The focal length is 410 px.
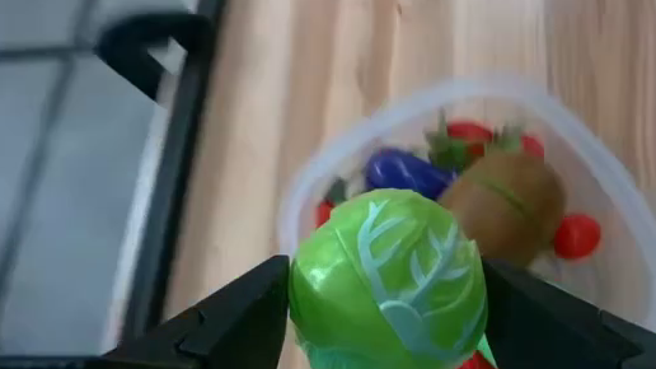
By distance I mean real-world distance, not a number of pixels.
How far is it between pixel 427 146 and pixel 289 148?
0.107m

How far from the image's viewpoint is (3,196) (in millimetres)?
1616

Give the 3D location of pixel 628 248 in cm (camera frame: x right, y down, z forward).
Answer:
(16.7, 3.6, 21.5)

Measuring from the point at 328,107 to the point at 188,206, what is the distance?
12.6cm

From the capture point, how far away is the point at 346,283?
0.293ft

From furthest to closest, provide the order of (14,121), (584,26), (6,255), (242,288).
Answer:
(14,121)
(6,255)
(584,26)
(242,288)

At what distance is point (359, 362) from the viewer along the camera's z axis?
0.089 metres

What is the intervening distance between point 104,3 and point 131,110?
1.951 feet

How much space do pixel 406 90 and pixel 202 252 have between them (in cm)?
18.2

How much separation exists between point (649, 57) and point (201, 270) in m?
0.323

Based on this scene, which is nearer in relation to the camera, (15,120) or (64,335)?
(64,335)

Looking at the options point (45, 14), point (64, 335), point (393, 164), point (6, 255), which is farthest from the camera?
point (45, 14)

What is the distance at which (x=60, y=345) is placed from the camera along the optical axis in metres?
1.311

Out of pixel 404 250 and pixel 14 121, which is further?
pixel 14 121

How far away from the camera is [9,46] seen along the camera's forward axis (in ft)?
6.264

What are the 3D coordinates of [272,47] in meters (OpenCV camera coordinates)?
(-0.043, -0.108, 0.336)

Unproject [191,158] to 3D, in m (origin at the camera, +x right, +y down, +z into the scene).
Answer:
(-0.103, -0.019, 0.320)

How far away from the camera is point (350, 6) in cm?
32.7

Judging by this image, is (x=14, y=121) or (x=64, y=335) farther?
(x=14, y=121)

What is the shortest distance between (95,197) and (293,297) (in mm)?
1589

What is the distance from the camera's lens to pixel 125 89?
161.3cm

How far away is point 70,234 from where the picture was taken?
1.453 metres

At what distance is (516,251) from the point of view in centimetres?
18.5
